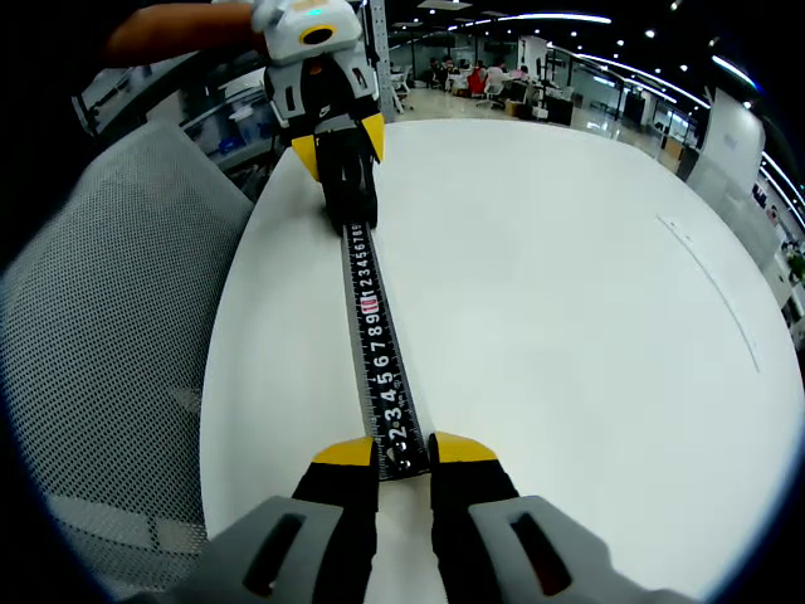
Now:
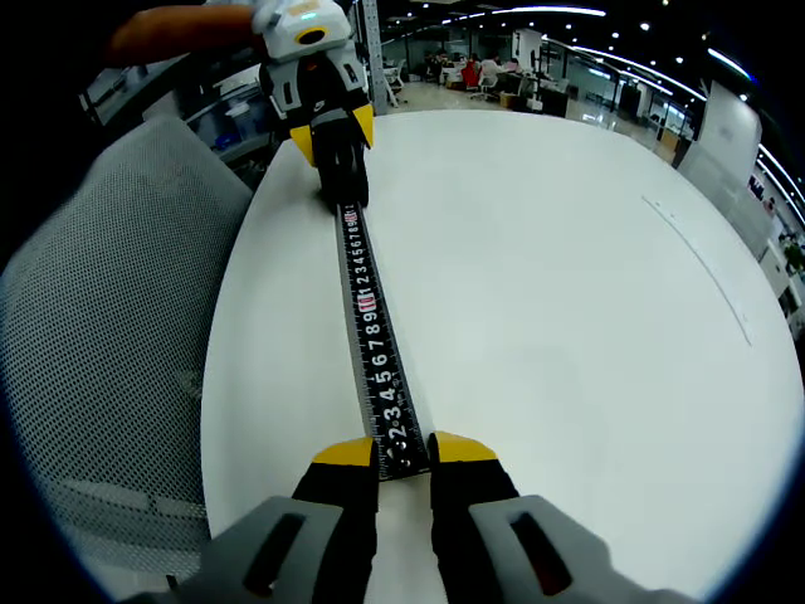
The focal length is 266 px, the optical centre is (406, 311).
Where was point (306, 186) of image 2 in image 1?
[309, 201]
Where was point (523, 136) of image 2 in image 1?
[532, 147]
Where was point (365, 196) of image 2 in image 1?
[374, 215]
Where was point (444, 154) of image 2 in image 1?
[452, 165]
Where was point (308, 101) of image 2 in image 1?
[313, 107]
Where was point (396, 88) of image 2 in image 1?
[402, 94]
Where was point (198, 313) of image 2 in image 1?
[196, 330]
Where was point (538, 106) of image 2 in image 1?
[544, 114]
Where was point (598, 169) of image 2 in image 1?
[607, 182]
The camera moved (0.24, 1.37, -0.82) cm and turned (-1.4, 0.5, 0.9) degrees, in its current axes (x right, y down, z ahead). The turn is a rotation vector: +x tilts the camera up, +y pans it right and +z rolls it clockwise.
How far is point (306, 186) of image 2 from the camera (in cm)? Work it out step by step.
Match in image 1: (309, 201)
Lens distortion: too large to triangulate
Depth by eye ~ 29.6 cm
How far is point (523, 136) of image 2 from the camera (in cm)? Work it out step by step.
Match in image 1: (532, 147)
Lens distortion: too large to triangulate
Depth by eye ~ 38.5 cm
